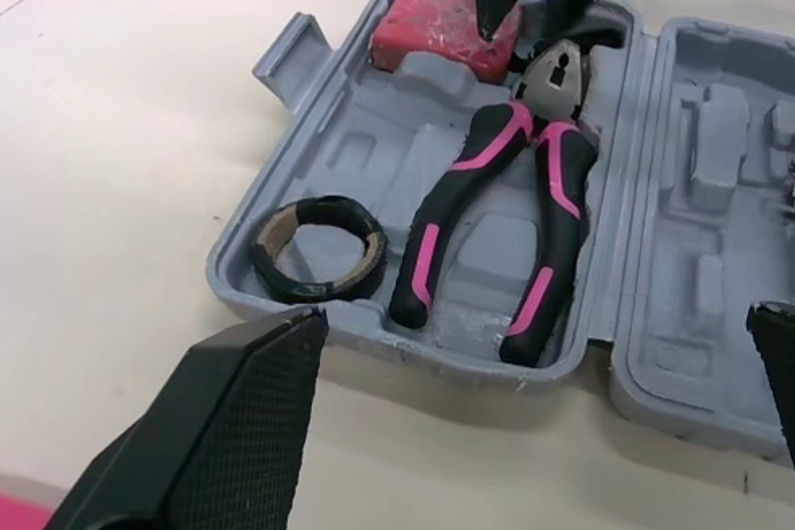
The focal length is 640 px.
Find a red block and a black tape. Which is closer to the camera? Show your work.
Red block: pixel (430, 16), depth ≈ 27.2 cm
Black tape: pixel (343, 214), depth ≈ 21.4 cm
Depths: 21.4 < 27.2
Answer: black tape
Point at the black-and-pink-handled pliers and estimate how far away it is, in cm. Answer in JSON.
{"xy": [545, 109], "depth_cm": 25.2}
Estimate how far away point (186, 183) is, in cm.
26.1
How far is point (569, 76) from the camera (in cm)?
25.6
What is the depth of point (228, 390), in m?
0.068
